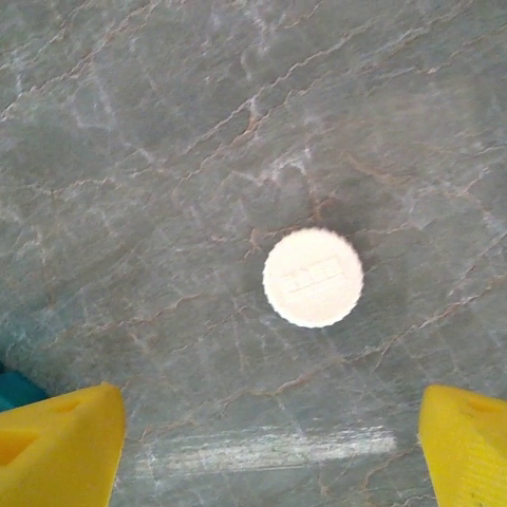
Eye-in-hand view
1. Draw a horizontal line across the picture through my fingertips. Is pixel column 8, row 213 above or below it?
Pixel column 8, row 213 appears above the fingertips in the picture.
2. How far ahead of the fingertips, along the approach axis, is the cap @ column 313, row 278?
7.9 cm along the approach axis.
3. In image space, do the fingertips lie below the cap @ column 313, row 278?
Yes.
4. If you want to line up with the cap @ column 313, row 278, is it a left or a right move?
Should be right.
